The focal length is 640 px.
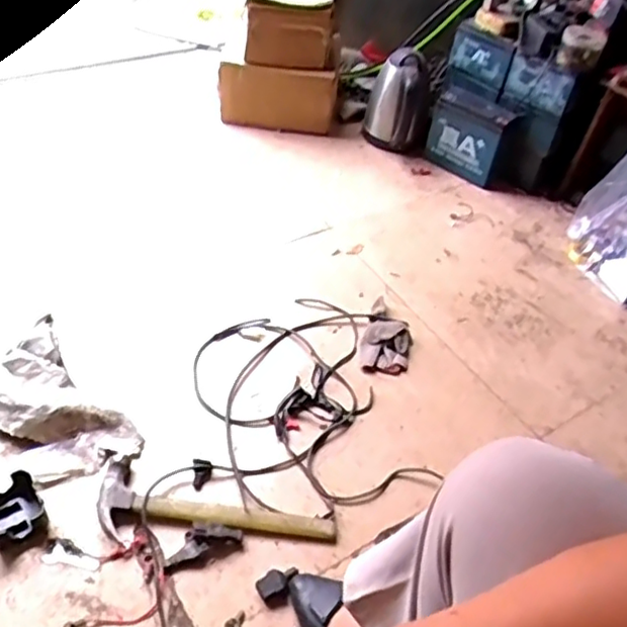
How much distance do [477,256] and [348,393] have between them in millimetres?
508

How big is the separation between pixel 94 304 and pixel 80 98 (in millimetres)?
835

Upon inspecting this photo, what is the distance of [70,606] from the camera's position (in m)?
0.782

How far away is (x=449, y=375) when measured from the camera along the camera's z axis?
111.3cm

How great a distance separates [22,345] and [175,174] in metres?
0.584

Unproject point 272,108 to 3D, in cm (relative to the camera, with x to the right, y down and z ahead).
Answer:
(-10.1, -50.6, 158.0)

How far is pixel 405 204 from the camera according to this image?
1.488 metres

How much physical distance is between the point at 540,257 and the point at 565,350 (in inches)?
11.07

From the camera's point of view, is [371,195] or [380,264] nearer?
[380,264]

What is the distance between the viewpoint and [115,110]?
1.677 m

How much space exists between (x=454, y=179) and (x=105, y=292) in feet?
2.900

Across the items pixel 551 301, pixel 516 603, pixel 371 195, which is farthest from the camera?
pixel 371 195

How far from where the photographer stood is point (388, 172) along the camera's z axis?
155.2cm

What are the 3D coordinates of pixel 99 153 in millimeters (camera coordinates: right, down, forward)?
(-518, -388, 1550)

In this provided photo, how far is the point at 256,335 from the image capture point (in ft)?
3.683

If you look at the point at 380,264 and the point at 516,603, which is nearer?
the point at 516,603

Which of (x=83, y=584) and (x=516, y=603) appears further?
(x=83, y=584)

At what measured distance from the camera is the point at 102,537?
83.8cm

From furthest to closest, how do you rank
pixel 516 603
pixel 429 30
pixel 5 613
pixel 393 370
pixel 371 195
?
1. pixel 429 30
2. pixel 371 195
3. pixel 393 370
4. pixel 5 613
5. pixel 516 603

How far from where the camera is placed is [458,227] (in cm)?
144.0

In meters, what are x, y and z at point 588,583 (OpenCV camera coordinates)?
(0.135, 0.133, 0.315)

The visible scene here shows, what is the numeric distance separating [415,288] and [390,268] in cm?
6.9

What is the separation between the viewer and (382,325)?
3.805 feet
